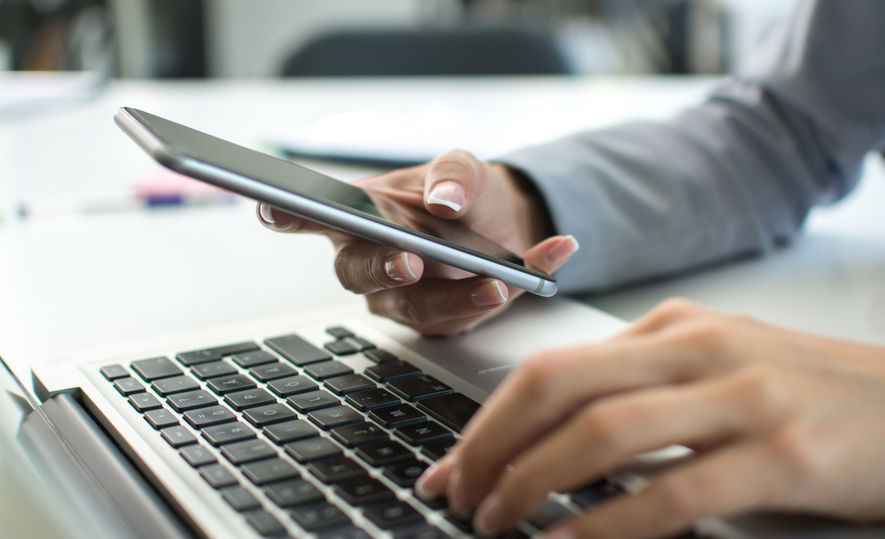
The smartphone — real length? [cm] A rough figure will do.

About 15cm

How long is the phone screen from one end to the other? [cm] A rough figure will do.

About 15cm

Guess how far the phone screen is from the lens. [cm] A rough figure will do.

About 40cm

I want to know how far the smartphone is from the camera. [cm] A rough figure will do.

About 36cm

